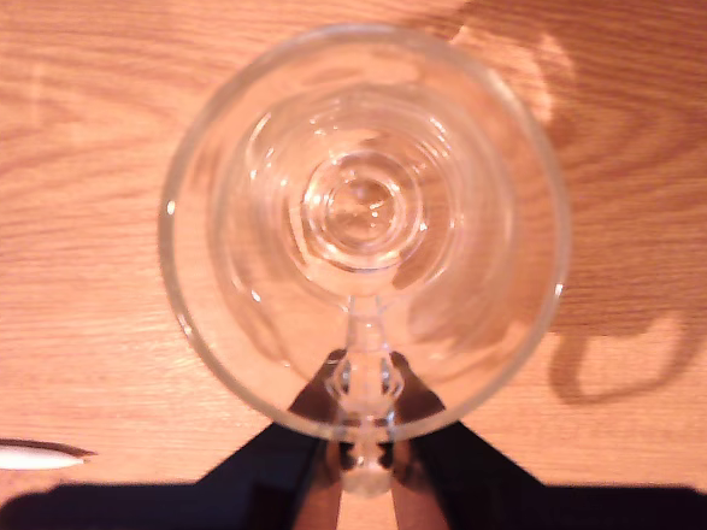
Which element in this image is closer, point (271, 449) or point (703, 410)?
point (271, 449)

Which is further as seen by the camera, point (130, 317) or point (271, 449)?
point (130, 317)

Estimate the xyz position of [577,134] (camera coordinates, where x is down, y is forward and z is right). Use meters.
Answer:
(-0.045, 0.188, 0.077)

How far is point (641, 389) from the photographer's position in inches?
7.86

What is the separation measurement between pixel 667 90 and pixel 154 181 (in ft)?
0.593

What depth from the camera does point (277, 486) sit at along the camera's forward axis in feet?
0.240

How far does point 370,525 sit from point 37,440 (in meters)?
0.134

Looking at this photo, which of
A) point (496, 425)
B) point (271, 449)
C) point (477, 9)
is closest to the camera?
point (271, 449)

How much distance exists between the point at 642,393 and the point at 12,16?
26.3 cm

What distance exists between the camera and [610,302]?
196 millimetres

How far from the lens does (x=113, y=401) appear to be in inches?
8.37

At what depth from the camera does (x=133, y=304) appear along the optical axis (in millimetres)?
207

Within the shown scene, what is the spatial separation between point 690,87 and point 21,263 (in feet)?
0.807

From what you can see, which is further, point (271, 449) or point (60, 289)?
point (60, 289)

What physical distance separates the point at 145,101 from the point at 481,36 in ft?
0.392

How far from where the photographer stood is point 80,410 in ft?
0.702

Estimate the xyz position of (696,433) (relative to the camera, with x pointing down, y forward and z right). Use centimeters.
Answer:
(6.1, 20.1, 12.5)

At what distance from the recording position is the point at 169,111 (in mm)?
195

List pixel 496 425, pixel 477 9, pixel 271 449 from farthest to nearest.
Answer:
pixel 496 425, pixel 477 9, pixel 271 449

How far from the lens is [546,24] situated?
184 millimetres

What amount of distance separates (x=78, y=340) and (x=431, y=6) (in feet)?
0.580

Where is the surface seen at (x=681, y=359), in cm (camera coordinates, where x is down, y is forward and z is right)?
(3.4, 19.7, 11.7)

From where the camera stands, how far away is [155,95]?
0.195m
